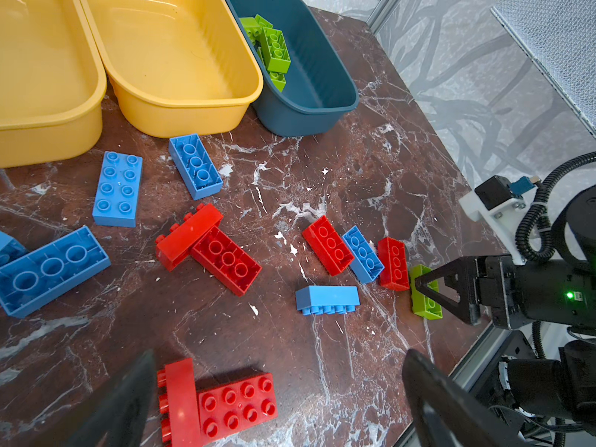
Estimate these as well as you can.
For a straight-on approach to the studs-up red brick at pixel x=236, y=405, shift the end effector 1 inch to the left and 5 inches down.
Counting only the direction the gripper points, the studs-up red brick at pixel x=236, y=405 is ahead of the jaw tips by 2 inches.
